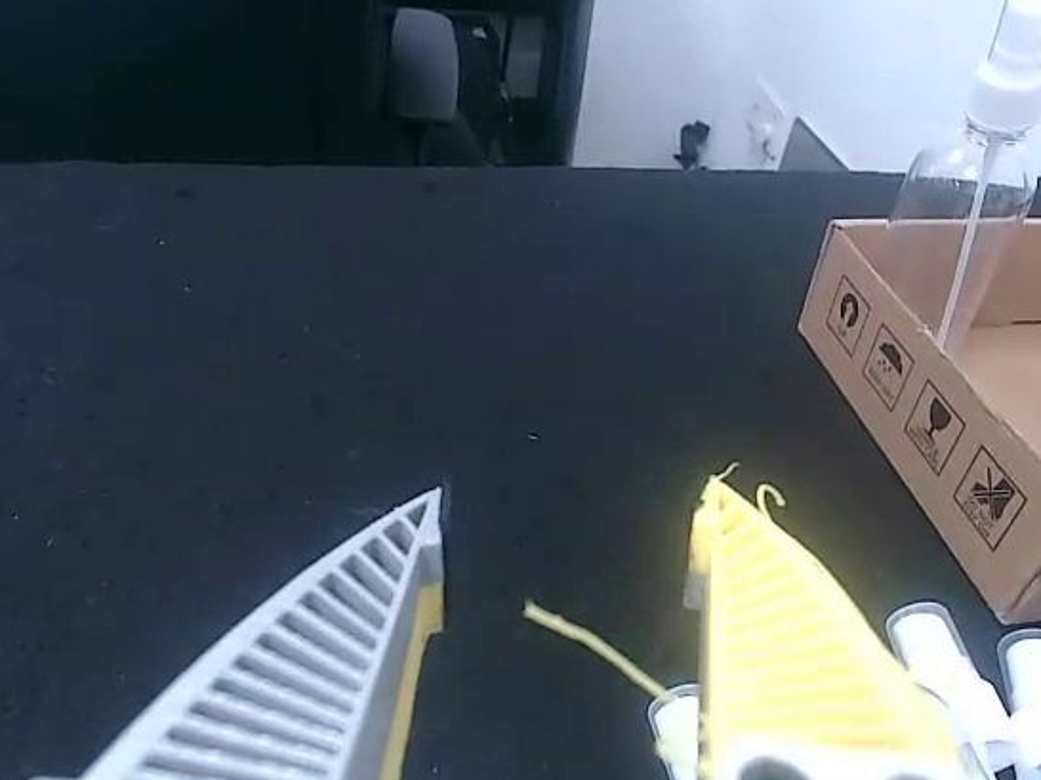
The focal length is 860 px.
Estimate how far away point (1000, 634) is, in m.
0.25
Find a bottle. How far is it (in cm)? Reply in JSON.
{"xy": [969, 185], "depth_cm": 28.7}
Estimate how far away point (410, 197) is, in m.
0.42
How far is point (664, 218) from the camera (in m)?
0.42
